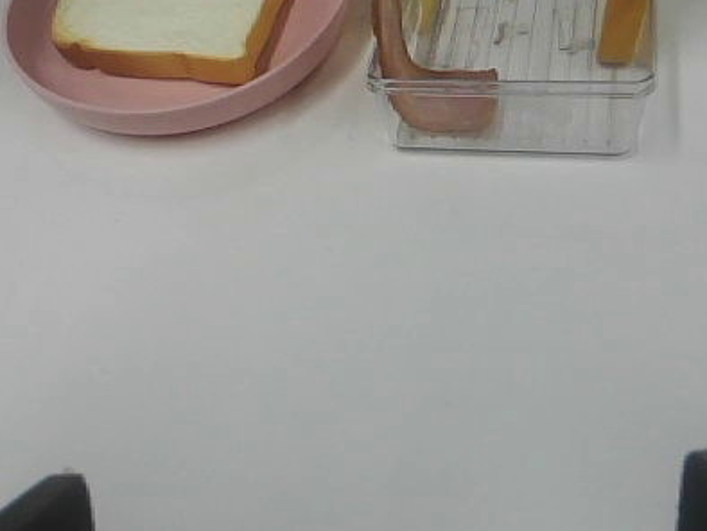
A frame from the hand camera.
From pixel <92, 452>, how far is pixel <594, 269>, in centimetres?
~23.2 cm
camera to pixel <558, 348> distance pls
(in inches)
14.9 in from the camera.
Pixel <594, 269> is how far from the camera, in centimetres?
The depth is 39.9 cm.
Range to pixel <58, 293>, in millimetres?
The depth is 437 mm.
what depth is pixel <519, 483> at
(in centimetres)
Roughly 34.4 cm from the viewpoint.
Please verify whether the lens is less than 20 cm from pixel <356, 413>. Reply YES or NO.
NO.
